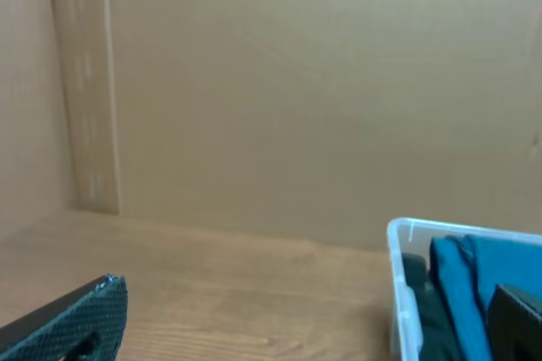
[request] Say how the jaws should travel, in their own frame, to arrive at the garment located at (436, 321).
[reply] right: 11.6 centimetres; down: 19.6 centimetres; forward: 16.6 centimetres
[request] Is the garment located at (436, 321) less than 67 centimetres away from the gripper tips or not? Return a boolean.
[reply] true
